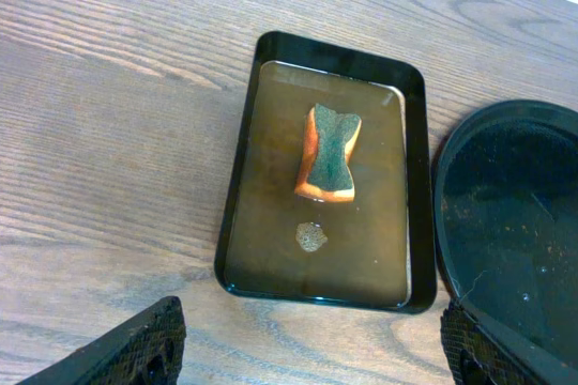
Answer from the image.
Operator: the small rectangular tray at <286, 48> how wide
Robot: 19.0 cm
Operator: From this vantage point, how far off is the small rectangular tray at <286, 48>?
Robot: 37.3 cm
